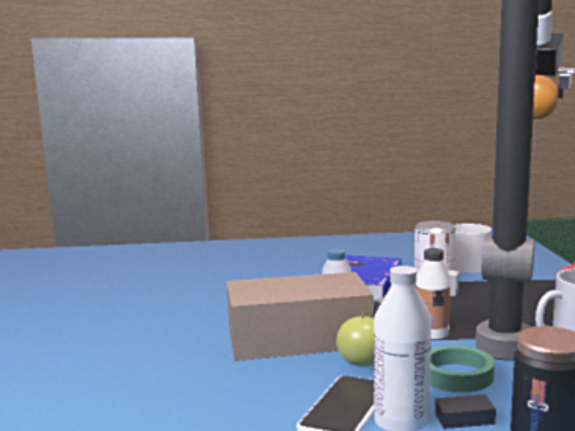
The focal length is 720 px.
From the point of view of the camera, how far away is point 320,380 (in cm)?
95.4

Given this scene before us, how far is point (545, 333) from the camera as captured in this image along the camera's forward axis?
77.3 centimetres

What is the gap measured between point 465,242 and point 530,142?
471mm

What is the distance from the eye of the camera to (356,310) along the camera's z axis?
1.03 meters

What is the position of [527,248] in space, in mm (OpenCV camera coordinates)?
(326, 45, 960)

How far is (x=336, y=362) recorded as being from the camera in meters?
1.01

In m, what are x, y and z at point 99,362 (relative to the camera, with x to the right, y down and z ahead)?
(-0.265, 0.208, 1.044)

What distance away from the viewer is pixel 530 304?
3.944 ft

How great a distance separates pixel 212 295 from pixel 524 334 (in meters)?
0.67

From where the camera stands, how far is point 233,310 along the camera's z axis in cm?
100.8

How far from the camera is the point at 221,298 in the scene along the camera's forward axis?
1.29 meters

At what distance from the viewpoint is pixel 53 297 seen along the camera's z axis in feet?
4.38

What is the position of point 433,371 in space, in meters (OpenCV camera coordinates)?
(0.187, 0.201, 0.913)

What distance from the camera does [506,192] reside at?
949 millimetres
